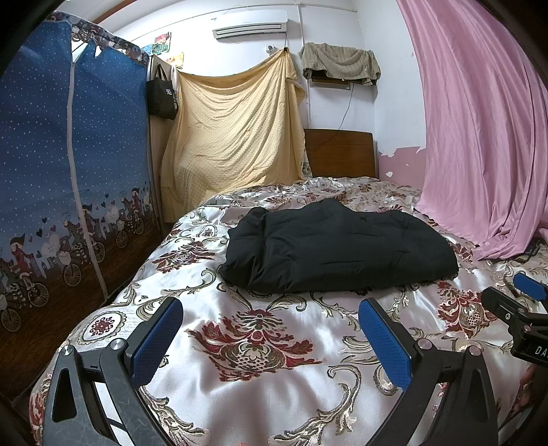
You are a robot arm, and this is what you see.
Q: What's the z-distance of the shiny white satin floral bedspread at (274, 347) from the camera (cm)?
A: 24.7 cm
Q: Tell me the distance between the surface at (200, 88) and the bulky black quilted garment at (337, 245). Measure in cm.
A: 191.5 cm
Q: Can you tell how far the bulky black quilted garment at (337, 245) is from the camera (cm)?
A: 36.6 cm
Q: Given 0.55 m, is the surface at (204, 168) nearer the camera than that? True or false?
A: False
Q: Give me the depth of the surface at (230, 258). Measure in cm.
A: 36.5 cm
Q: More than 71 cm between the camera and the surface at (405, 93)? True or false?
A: True
